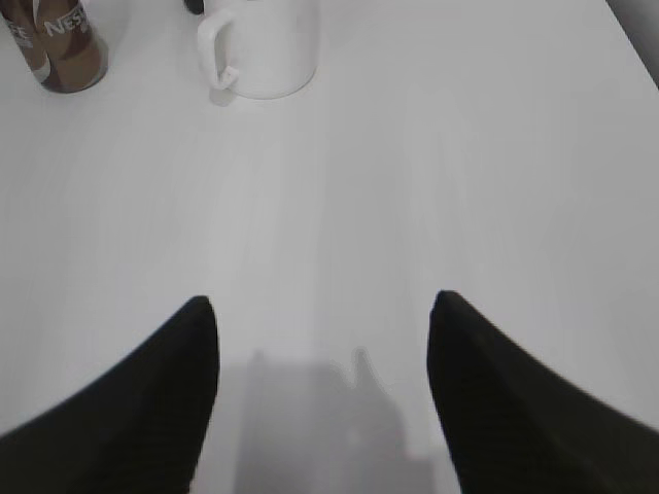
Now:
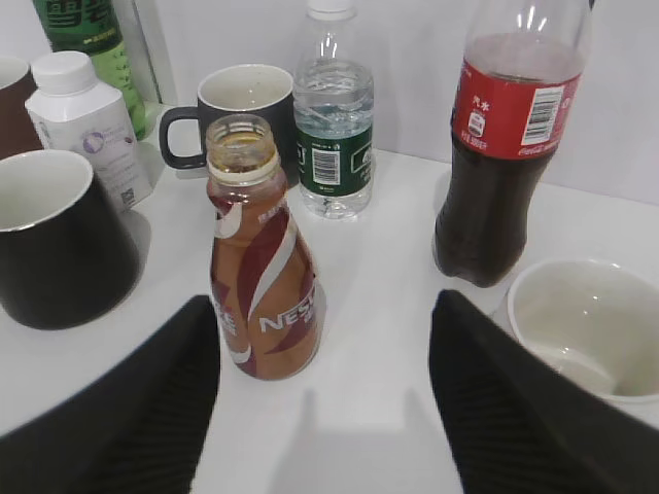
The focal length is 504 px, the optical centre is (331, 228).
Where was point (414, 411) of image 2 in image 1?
[179, 84]
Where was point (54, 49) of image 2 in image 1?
out of view
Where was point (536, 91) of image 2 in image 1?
out of view
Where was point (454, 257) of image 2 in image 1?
out of view
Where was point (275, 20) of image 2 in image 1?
out of view
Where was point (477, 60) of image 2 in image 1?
out of view
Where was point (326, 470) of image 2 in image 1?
[126, 121]
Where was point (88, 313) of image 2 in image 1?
out of view
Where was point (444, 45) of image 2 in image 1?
out of view
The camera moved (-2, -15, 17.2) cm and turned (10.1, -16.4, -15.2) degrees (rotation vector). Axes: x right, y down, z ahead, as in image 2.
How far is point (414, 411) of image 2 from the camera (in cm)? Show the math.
Match in image 1: (179, 84)
Lens distortion: small
With the camera's turn undone = (179, 84) rotated by (-10.1, 16.4, 15.2) degrees = (357, 165)
Disparity in y = 165 - 411 = -246 px
Pixels from centre = 165 - 228 = -63 px
Depth = (focal length · move down - pixels from centre · move ahead) / disparity = (504 · (-15) - (-63) · 17.2) / (-246) = (-7560 - (-1083.6)) / (-246) = -6476.4 / (-246) = 26.3 cm
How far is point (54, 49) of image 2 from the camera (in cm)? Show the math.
Match in image 1: out of view, so can't triangulate
Depth ≈ 41.1 cm
